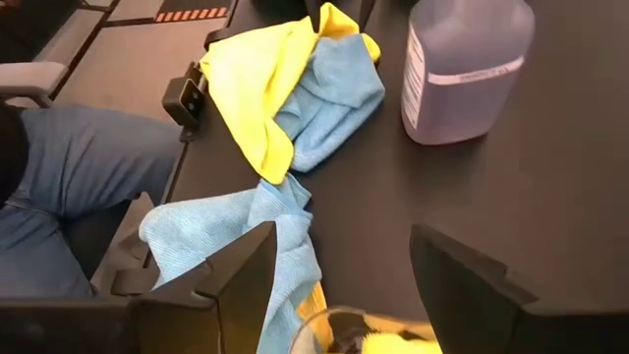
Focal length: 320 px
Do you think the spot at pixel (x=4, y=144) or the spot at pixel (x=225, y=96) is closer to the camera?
the spot at pixel (x=225, y=96)
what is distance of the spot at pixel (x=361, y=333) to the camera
10.7in
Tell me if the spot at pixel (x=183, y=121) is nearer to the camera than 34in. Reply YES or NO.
YES
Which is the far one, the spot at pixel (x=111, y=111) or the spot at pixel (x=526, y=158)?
the spot at pixel (x=111, y=111)
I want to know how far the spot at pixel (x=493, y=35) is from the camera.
9.2in
